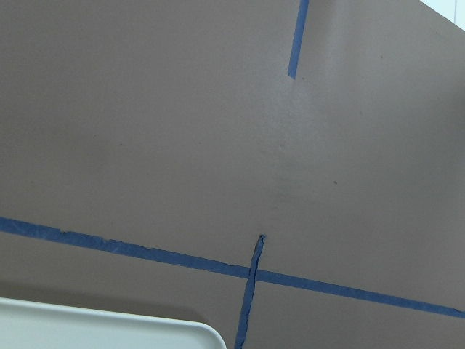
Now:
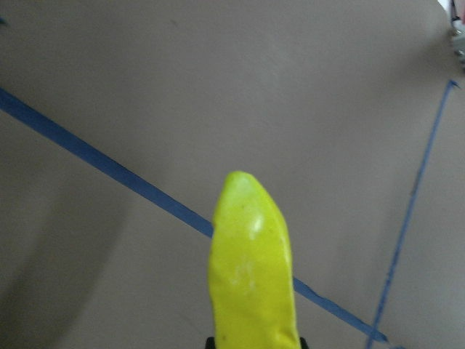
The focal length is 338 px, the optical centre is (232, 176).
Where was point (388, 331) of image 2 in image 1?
out of view
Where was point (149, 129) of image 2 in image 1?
[338, 255]
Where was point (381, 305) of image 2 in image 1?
out of view
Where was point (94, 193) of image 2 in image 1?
[326, 308]
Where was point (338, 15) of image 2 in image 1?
[414, 107]
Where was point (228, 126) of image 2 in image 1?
[376, 228]
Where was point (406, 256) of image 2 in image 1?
out of view
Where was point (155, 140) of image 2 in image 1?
[343, 260]
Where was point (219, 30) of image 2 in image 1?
[352, 169]
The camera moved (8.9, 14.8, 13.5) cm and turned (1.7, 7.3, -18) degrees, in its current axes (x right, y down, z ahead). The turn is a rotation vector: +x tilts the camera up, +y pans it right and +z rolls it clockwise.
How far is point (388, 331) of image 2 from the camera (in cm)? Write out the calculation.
In image 1: out of view, so can't triangulate
Depth ~ 37.0 cm
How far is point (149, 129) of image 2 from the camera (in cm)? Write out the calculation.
In image 1: (338, 255)
Lens distortion: small
Corrected for the turn = (338, 255) rotated by (-1.7, -7.3, 18) degrees = (263, 285)
Disparity in y = 285 - 129 = 156 px
Pixels from centre = 285 - 176 = 109 px
Depth = (focal length * move down - pixels from centre * move ahead) / disparity = (338 * 14.8 - 109 * 13.5) / 156 = (5002.4 - 1471.5) / 156 = 3530.9 / 156 = 22.6 cm
